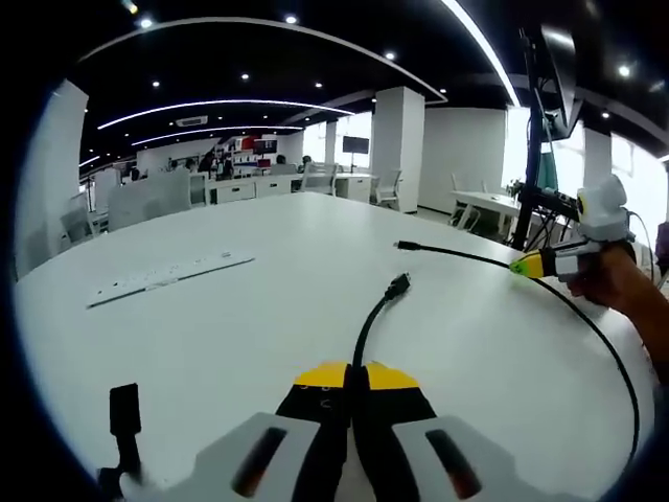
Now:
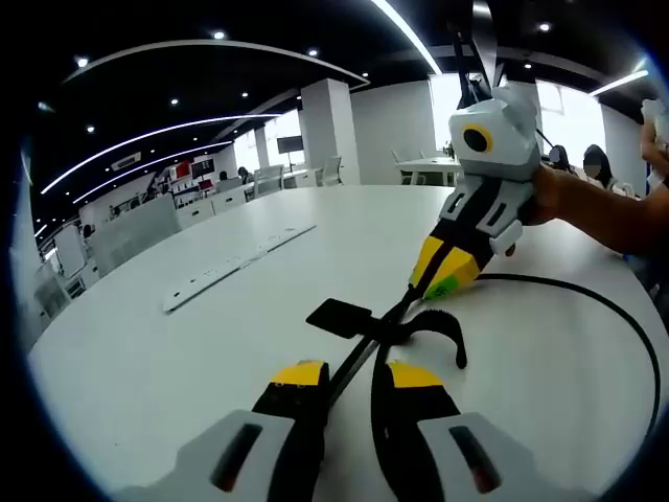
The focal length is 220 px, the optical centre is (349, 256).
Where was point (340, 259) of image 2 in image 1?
[199, 335]
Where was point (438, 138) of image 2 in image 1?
[505, 174]
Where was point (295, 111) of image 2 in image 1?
[369, 113]
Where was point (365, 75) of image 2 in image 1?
[443, 92]
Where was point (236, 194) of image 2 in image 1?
[282, 181]
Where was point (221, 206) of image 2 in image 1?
[263, 190]
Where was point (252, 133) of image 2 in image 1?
[324, 125]
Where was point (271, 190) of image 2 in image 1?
[316, 188]
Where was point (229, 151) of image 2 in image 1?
[298, 136]
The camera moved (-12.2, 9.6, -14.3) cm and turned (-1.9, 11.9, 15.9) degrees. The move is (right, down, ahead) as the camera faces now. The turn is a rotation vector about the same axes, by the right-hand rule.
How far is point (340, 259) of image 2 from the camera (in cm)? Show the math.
Same point in image 1: (199, 335)
Lens distortion: too large to triangulate
Depth by eye ≈ 26.5 cm
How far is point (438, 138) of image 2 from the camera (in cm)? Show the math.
Same point in image 1: (505, 174)
Lens distortion: too large to triangulate
Depth by eye ≈ 392.8 cm
